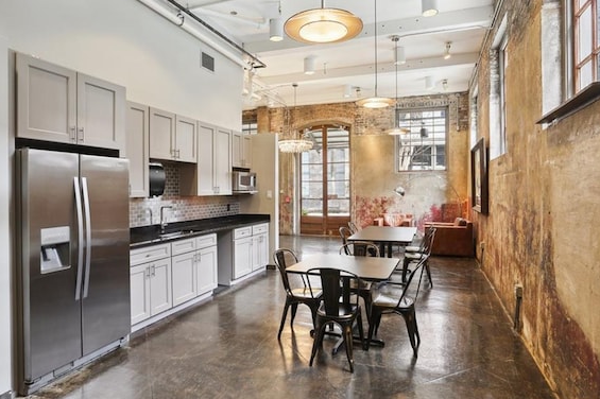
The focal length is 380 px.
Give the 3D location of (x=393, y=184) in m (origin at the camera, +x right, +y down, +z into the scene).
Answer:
(2.63, -0.44, 10.58)

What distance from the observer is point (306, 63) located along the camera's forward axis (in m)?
7.40

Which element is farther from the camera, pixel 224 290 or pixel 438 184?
pixel 438 184

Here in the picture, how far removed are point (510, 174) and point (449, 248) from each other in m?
4.02

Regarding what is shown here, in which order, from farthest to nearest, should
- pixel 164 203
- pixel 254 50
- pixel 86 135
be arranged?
pixel 254 50 → pixel 164 203 → pixel 86 135

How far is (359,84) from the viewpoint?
9281 mm

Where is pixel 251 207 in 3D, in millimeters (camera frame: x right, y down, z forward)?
(-938, 150, 7260)

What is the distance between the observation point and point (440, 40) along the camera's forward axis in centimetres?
667

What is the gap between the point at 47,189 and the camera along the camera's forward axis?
291 centimetres

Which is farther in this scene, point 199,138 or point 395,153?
point 395,153

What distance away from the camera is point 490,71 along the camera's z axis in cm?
582

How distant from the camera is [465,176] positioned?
9977 millimetres

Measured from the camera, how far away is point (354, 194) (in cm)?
1102

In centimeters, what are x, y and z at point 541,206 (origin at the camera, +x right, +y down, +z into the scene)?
(204, 6, 317)

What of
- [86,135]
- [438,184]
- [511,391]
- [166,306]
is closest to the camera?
[511,391]

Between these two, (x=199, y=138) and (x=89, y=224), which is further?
(x=199, y=138)

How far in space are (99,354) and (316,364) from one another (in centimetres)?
196

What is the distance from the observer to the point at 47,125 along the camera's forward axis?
301 centimetres

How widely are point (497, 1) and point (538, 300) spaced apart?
4.04 metres

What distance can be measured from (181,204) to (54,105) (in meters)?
2.85

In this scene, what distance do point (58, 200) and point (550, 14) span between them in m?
4.23

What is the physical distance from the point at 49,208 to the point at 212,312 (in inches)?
92.5

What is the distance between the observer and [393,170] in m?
10.6
